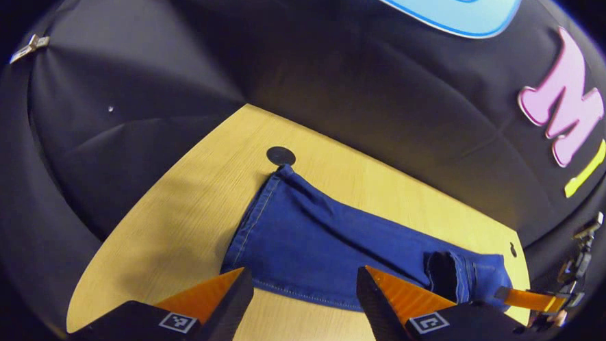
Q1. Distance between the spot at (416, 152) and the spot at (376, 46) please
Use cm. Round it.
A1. 25 centimetres.

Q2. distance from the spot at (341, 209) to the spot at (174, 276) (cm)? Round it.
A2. 24 centimetres.

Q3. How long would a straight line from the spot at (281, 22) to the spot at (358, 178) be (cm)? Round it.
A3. 33 centimetres.

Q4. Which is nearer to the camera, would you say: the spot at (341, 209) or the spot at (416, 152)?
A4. The spot at (341, 209).

